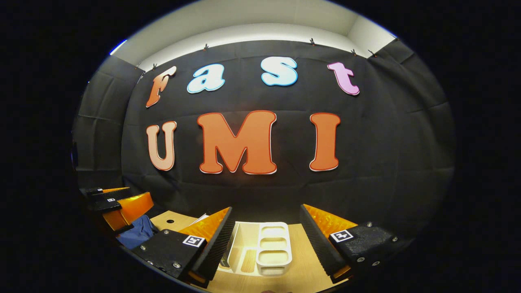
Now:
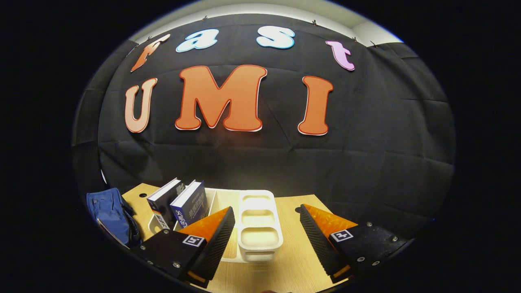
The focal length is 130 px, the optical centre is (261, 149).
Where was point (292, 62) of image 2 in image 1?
[299, 100]
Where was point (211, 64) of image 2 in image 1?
[224, 110]
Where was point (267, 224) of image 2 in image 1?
[281, 247]
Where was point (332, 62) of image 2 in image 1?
[336, 90]
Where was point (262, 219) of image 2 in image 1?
[277, 244]
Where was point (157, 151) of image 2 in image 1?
[184, 188]
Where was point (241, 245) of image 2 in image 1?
[258, 262]
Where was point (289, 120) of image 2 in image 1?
[301, 160]
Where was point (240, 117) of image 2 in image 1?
[256, 162]
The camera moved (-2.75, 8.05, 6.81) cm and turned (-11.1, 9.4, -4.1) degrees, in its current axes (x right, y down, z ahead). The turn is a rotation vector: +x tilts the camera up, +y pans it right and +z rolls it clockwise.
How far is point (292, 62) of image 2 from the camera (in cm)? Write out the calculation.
Same point in image 1: (299, 100)
Lens distortion: too large to triangulate
Depth ≈ 39.7 cm
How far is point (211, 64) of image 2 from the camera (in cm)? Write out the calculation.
Same point in image 1: (224, 110)
Lens distortion: too large to triangulate
Depth ≈ 36.8 cm
